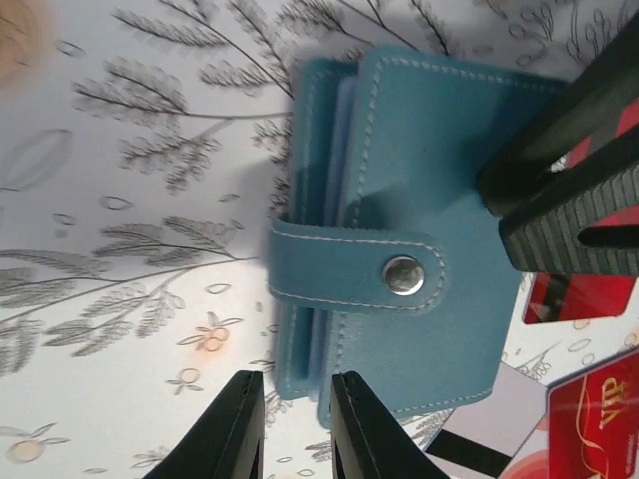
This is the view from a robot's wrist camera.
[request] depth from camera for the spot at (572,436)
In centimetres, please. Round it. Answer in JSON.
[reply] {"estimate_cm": 21}
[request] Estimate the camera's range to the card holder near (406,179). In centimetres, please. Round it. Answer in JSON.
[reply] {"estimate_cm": 11}
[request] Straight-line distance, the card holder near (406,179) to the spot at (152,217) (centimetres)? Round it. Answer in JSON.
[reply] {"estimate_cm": 7}
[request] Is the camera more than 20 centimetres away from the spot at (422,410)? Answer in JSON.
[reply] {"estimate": false}
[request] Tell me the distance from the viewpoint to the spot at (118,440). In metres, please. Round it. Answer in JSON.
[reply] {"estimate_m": 0.13}
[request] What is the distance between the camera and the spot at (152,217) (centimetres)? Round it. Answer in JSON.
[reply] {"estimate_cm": 11}
